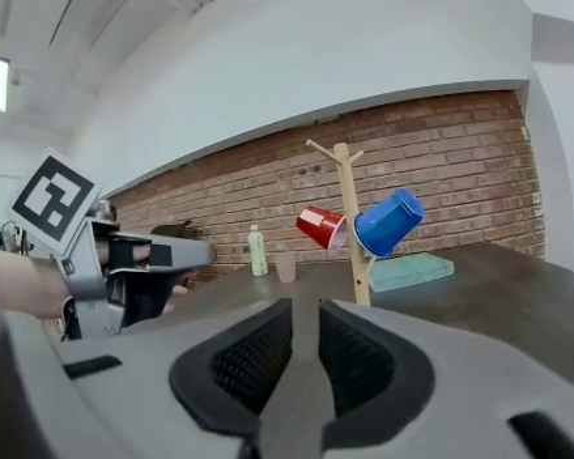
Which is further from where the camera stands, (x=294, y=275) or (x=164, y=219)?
(x=164, y=219)

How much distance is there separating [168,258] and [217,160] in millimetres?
1119

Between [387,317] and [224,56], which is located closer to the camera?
[387,317]

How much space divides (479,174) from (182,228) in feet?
5.02

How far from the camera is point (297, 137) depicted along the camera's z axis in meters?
0.92

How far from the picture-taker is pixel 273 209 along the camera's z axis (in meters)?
1.01

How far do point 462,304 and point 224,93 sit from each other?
1.30 meters

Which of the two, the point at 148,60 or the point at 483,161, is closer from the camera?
the point at 483,161

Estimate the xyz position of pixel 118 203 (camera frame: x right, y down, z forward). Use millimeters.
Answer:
(-1816, -225, 1777)

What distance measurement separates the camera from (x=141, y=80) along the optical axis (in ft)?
4.26

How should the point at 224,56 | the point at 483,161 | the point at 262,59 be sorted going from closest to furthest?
the point at 483,161 < the point at 262,59 < the point at 224,56

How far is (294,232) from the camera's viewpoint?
97.4 cm

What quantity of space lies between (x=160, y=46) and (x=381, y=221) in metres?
2.30

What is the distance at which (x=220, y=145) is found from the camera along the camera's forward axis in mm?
1004

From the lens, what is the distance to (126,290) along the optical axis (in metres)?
0.17

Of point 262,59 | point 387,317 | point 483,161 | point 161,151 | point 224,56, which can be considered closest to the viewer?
point 387,317

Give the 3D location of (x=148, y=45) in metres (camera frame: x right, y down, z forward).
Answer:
(-1.504, -1.830, 1.293)

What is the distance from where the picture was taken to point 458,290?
14.80 inches

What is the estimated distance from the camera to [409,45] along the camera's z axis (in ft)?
1.71

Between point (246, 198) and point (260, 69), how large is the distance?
0.69 metres

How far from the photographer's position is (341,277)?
670 millimetres

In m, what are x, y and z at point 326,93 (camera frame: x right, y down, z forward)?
(0.161, -0.573, 0.704)

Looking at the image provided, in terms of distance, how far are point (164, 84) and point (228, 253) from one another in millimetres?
1363
